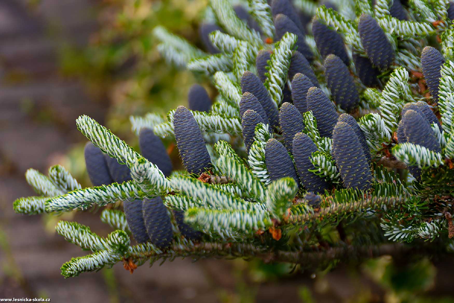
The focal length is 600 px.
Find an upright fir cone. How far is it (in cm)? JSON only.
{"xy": [417, 134], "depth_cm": 46.6}
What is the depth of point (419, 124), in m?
0.464
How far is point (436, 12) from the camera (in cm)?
58.5
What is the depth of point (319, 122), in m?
0.532
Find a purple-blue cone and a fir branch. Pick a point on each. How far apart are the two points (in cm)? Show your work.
Purple-blue cone: at (190, 142), depth ≈ 53.1 cm
Fir branch: at (96, 196), depth ≈ 49.5 cm
Difference in the image plane ≈ 8.8 cm
Depth difference = 53.1 - 49.5 = 3.6 cm
Distance = sqrt(difference in the image plane^2 + depth difference^2) = sqrt(8.8^2 + 3.6^2) = 9.5 cm
